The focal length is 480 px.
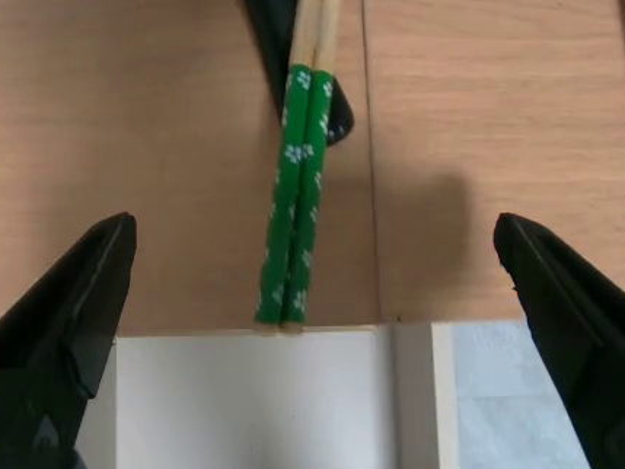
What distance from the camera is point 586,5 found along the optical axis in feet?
0.53

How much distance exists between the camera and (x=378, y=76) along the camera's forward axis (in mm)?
151

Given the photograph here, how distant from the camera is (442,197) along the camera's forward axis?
148mm

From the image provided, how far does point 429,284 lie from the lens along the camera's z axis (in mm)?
144

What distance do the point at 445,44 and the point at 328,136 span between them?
0.163 feet

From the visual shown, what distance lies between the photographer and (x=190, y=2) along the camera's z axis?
0.493ft

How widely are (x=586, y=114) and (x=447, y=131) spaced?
0.04 meters

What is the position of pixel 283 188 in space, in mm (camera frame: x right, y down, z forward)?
(-9, -13, 135)

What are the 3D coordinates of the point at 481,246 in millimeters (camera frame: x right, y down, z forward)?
(51, 4, 147)

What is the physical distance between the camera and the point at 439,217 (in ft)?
0.48

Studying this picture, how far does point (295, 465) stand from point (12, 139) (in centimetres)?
48.9

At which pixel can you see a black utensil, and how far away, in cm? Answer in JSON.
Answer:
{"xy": [284, 29], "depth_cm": 14.9}

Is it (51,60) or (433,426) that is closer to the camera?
(51,60)

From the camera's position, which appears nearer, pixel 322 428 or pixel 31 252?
pixel 31 252

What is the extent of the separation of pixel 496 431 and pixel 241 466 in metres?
0.55

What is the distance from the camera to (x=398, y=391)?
0.54 meters

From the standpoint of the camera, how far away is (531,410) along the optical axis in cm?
87.8
